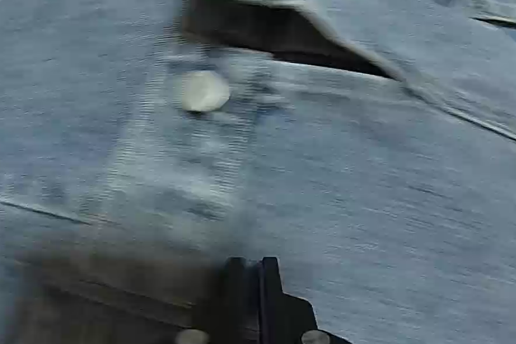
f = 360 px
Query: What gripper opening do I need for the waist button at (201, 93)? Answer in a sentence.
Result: The real width of the waist button at (201, 93) is roughly 2.0 centimetres.
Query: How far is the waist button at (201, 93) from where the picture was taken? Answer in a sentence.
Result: The waist button at (201, 93) lies at roughly 13.3 centimetres from the camera.
